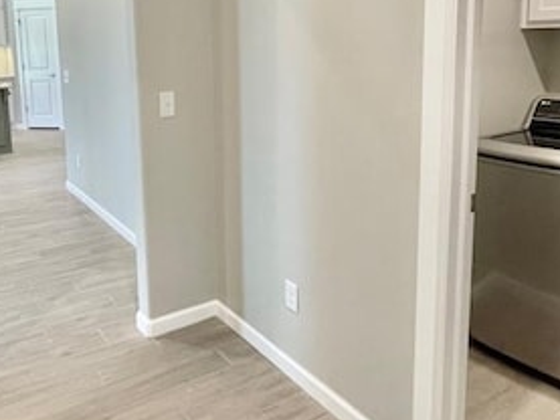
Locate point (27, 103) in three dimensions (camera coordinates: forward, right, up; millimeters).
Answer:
(8238, -4199, 1754)

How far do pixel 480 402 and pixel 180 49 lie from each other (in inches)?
76.5

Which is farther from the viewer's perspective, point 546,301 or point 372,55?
point 546,301

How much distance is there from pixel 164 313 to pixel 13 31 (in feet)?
23.7

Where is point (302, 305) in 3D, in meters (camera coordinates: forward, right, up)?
(2.34, 0.07, -0.37)

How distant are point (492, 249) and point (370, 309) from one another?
0.81 metres

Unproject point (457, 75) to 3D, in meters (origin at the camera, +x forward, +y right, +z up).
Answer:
(1.52, 0.49, 0.39)

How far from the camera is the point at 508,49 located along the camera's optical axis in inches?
106

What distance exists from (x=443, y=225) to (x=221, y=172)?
4.32ft

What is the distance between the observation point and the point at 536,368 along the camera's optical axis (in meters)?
2.54

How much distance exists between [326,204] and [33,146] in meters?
5.97

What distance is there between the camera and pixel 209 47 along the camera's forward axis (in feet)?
8.14

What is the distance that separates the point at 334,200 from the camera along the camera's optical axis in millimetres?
2062

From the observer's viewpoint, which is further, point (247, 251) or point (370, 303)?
point (247, 251)

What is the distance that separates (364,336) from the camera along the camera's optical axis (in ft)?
6.82

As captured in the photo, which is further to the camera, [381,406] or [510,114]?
[510,114]

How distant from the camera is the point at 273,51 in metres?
2.17

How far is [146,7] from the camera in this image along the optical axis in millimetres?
2230

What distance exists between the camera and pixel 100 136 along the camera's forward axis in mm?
4035

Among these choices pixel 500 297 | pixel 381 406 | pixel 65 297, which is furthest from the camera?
pixel 65 297

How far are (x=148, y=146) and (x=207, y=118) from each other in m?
0.34

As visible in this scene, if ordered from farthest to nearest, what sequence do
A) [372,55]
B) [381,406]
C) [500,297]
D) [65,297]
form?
[65,297] → [500,297] → [381,406] → [372,55]

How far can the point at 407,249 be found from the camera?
183cm
